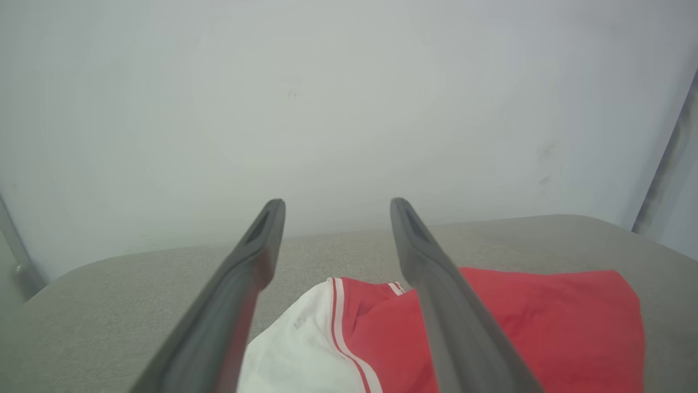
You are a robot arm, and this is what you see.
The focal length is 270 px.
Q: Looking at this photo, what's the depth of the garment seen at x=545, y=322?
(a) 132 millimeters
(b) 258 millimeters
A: b
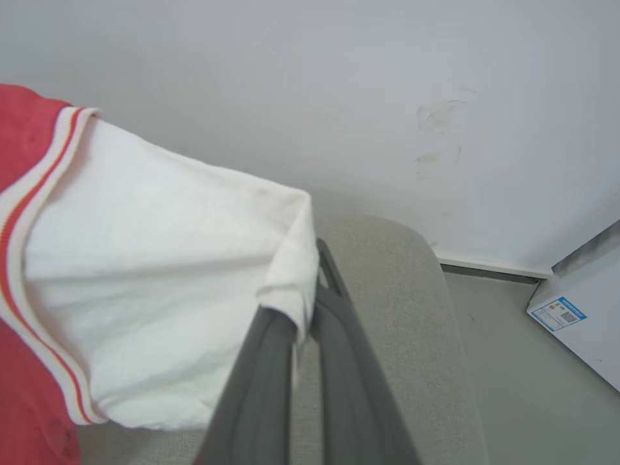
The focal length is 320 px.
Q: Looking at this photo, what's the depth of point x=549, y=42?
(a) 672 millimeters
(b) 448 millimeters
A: b
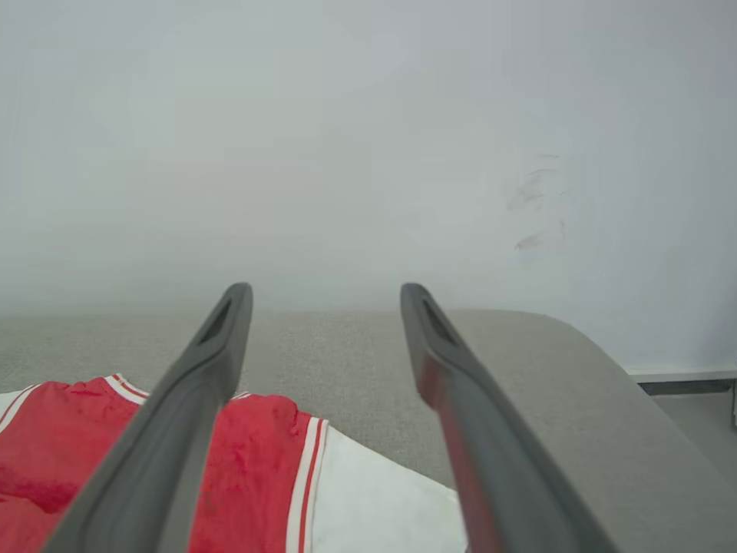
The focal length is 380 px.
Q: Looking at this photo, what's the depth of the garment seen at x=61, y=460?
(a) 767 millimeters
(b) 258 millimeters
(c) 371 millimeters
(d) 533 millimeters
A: b
